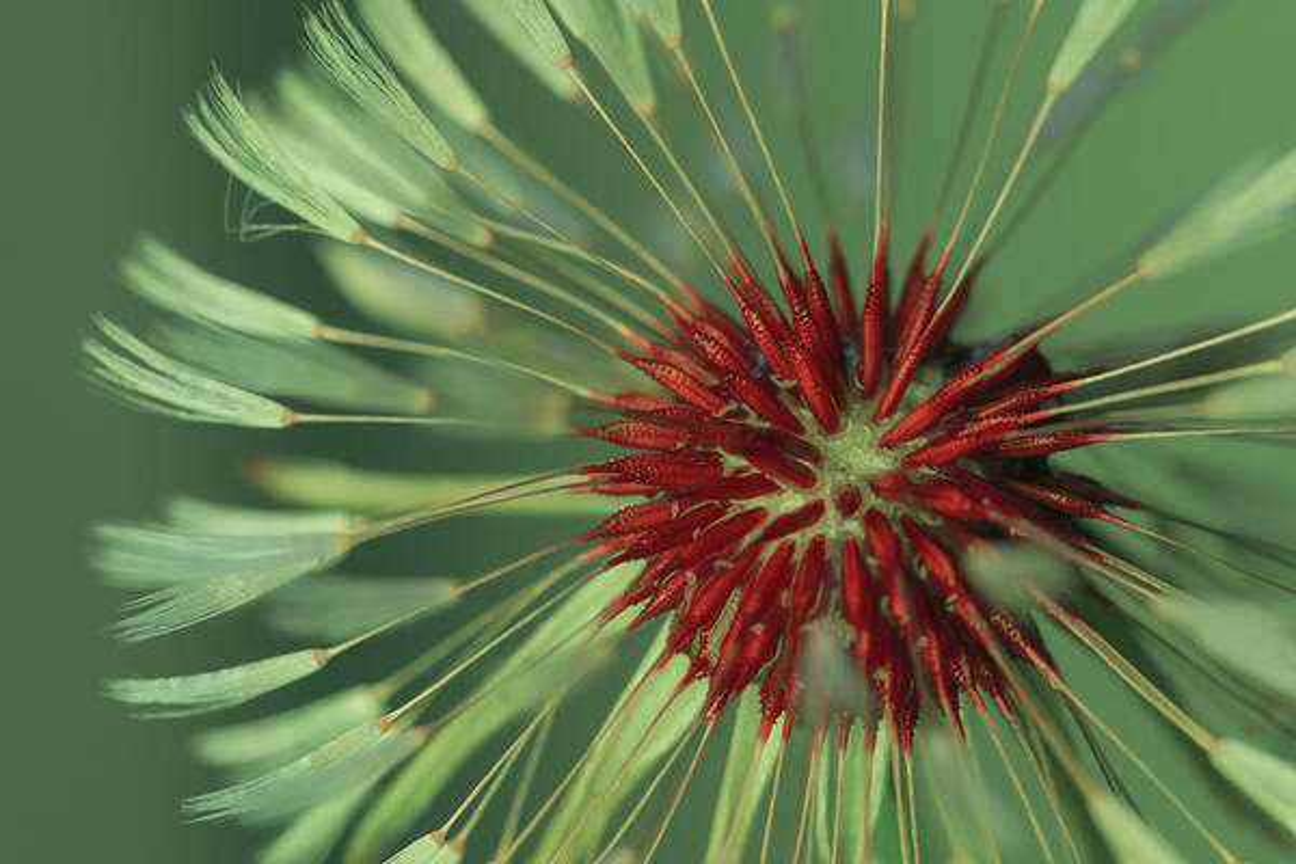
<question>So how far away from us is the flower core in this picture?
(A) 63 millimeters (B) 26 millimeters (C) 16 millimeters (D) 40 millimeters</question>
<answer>D</answer>
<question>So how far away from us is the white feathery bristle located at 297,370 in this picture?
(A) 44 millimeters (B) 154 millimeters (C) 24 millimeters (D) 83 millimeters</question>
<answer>A</answer>
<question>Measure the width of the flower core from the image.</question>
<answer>10 millimeters</answer>
